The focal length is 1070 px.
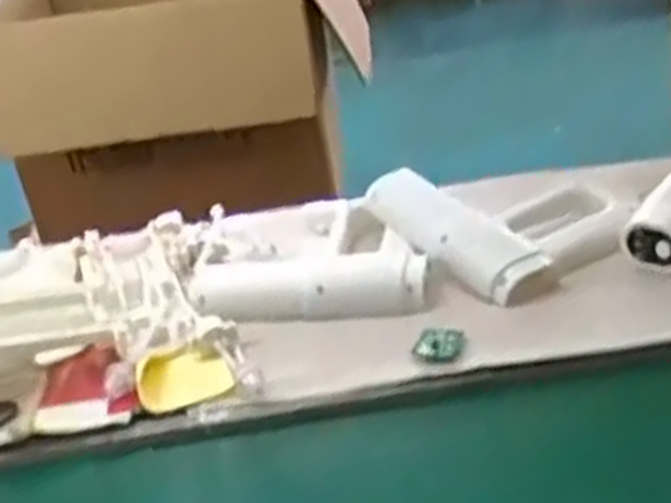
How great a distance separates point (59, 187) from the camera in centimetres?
168.5

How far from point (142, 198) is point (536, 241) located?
0.879m

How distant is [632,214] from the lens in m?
0.914

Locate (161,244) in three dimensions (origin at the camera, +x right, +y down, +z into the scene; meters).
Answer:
(-0.167, -0.007, 1.041)

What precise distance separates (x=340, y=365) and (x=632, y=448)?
0.235 metres

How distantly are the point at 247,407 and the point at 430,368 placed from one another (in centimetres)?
14.3

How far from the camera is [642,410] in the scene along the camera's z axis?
786 millimetres

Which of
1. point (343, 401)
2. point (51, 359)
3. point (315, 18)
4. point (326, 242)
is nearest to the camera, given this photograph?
point (343, 401)

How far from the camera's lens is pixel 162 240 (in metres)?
1.044

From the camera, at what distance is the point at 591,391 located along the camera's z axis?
0.817 metres

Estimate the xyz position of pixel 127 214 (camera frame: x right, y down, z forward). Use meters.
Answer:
(-0.322, -0.057, 1.690)

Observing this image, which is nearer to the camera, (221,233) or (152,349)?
(152,349)

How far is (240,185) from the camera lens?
1663mm

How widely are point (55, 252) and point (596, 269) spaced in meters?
0.526

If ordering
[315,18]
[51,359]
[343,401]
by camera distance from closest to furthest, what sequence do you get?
[343,401]
[51,359]
[315,18]

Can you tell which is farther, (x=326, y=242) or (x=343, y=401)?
(x=326, y=242)

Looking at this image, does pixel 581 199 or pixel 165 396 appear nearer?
pixel 165 396

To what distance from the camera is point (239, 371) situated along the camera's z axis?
0.831 m

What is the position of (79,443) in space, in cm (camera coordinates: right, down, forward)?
(-19.2, 14.5, 81.7)

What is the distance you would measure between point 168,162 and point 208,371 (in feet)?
2.802

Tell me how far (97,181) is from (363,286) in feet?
2.852

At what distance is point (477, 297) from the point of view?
897mm

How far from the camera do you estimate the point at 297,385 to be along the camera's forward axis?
82.4cm
